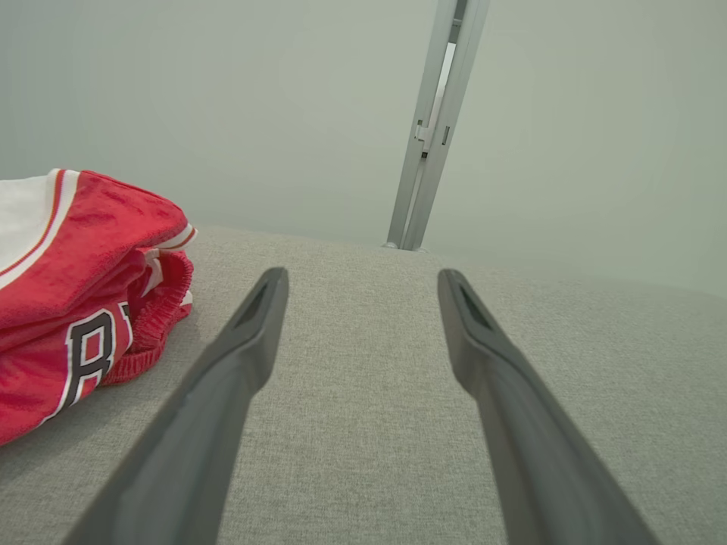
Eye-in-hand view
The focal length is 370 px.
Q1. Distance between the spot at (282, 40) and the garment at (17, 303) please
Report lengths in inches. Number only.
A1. 24.5

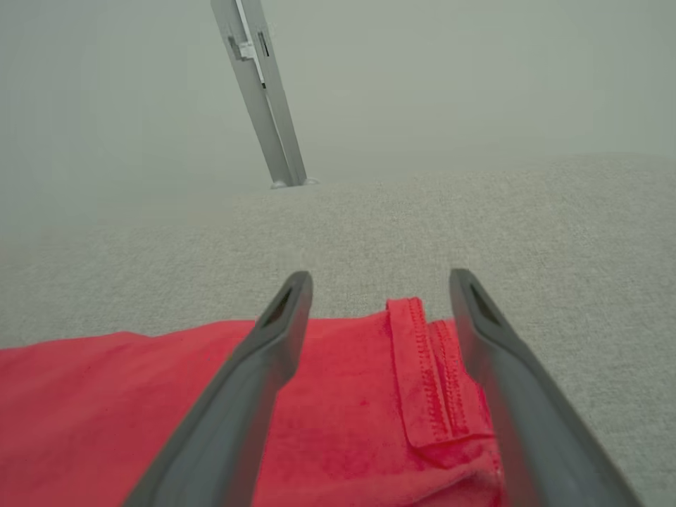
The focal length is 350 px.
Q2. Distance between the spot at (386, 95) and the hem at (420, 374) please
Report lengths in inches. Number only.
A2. 22.2

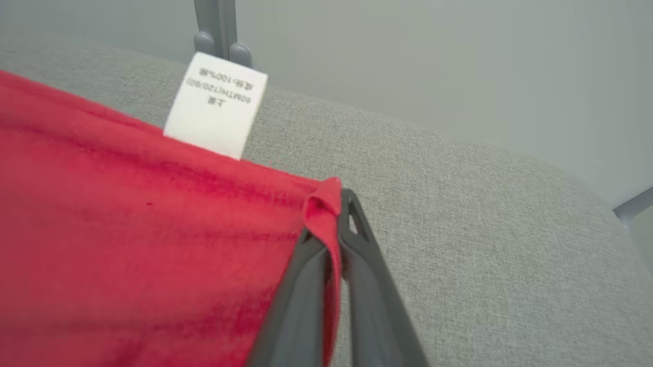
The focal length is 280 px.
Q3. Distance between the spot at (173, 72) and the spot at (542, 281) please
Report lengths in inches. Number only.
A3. 13.1

